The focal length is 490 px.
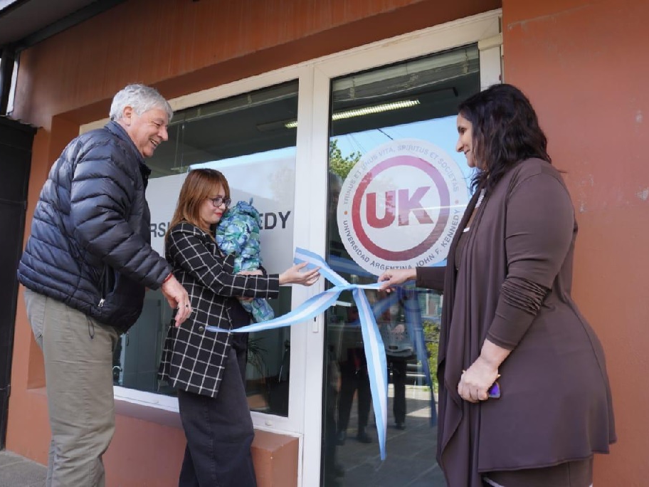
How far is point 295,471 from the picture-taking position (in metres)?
2.65

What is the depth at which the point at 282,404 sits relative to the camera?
282cm

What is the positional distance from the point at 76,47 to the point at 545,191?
13.4 feet

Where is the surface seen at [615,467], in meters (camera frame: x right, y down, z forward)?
(1.02, 0.78, 1.74)

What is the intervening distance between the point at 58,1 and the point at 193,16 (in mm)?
1274

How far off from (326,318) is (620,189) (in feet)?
5.02

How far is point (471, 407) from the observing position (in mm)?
1397

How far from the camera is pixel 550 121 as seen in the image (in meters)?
1.97

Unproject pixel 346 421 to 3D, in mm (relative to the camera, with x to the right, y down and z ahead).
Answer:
(120, 948, 2644)

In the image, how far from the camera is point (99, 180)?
1.84 meters

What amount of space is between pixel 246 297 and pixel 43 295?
819mm

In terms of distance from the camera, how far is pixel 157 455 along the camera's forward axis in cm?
288

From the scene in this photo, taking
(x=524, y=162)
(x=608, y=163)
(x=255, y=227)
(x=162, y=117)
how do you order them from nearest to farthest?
(x=524, y=162)
(x=608, y=163)
(x=162, y=117)
(x=255, y=227)

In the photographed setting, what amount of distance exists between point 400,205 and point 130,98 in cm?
137

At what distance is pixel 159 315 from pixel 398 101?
2.28 metres

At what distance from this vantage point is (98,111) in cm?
398

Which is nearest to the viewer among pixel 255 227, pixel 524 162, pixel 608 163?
pixel 524 162

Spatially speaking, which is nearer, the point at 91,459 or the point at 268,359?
the point at 91,459

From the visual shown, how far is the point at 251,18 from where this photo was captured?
303 centimetres

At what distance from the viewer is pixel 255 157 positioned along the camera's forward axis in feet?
10.4

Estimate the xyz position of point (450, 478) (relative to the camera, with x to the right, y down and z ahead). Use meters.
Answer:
(0.36, 0.67, 1.42)

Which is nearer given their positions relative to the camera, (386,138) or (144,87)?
(144,87)
